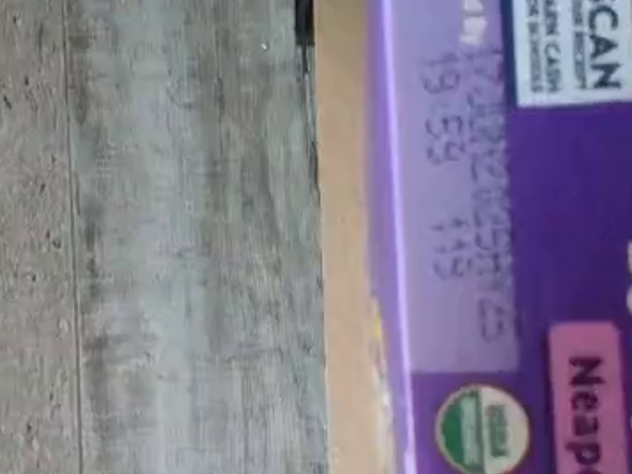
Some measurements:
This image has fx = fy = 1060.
Compute the depth of the surface at 275,358 in camera coordinates. Reply in plain English.
The depth of the surface at 275,358 is 389 millimetres.
Compute the depth of the surface at 450,359 in camera coordinates. Reply in plain English.
The depth of the surface at 450,359 is 115 millimetres.
Compute the depth of the surface at 344,121 in camera coordinates. Reply in plain English.
The depth of the surface at 344,121 is 314 millimetres.
Compute the depth of the surface at 572,435 in camera coordinates. Reply in plain English.
The depth of the surface at 572,435 is 114 millimetres.
Compute the depth of the surface at 351,310 in camera coordinates. Reply in plain English.
The depth of the surface at 351,310 is 318 millimetres.
Compute the depth of the surface at 154,99 in camera coordinates. Reply in plain English.
The depth of the surface at 154,99 is 387 millimetres.
So how far is the surface at 351,310 from the surface at 344,121? Reply in plain English.
The straight-line distance between the surface at 351,310 and the surface at 344,121 is 56 millimetres.
Under 500 millimetres from the camera, the surface at 351,181?
Yep.
